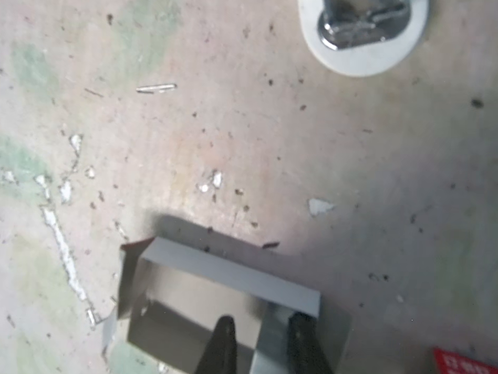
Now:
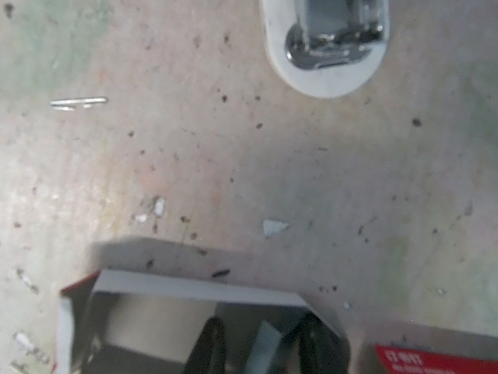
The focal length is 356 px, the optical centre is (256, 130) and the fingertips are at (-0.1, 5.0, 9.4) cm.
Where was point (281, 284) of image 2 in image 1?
[326, 266]
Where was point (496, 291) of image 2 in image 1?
out of view
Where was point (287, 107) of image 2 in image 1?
[329, 88]
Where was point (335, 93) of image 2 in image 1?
[371, 72]
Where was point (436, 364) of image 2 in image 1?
out of view
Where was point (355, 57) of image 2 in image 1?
[391, 34]
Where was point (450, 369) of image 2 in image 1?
out of view
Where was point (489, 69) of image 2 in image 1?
out of view
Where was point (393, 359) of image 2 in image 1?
[452, 365]
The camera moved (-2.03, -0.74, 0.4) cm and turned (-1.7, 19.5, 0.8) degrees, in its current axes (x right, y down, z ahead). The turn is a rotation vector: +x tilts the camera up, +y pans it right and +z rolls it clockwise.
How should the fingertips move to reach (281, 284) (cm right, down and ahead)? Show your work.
Match in image 1: (326, 266)
Lens distortion: small
Corrected for the turn = (326, 266) rotated by (1.7, -19.5, -0.8) degrees = (205, 253)
Disparity in x = 205 − 281 = -76 px
Pixels from centre = 205 − 256 = -51 px
Depth = (focal length × move right − pixels from centre × move ahead) / disparity = (356 × (-2.03) − (-51) × 0.4) / (-76) = (-722.68 − (-20.4)) / (-76) = -702.28 / (-76) = 9.2 cm
Right of the camera ≈ 0.6 cm
Down from the camera ≈ 3.7 cm
Offset = (right, down, depth) − fingertips = (0.6, 3.7, 9.2) − (-0.1, 5.0, 9.4) = (0.7, -1.3, -0.2) cm
If I closed now, would that point be between the fingertips? maybe
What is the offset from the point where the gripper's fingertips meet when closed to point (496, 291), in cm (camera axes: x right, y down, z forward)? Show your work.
Match in image 1: out of view, so can't triangulate
Depth ≈ 10.4 cm
Right of the camera ≈ 7.0 cm
Down from the camera ≈ 4.4 cm
Offset = (right, down, depth) − fingertips = (7.0, 4.4, 10.4) − (-0.1, 5.0, 9.4) = (7.1, -0.6, 1.0) cm
If I closed now, would that point be between the fingertips? no
